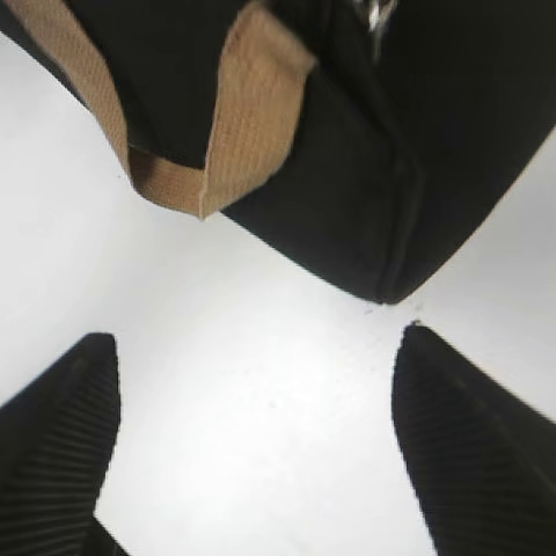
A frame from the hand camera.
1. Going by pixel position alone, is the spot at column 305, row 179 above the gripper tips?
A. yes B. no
A
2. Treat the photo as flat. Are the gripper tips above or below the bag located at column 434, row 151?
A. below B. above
A
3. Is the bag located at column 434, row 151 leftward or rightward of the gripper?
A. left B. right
B
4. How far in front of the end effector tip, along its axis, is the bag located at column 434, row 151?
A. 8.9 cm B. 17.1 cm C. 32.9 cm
B
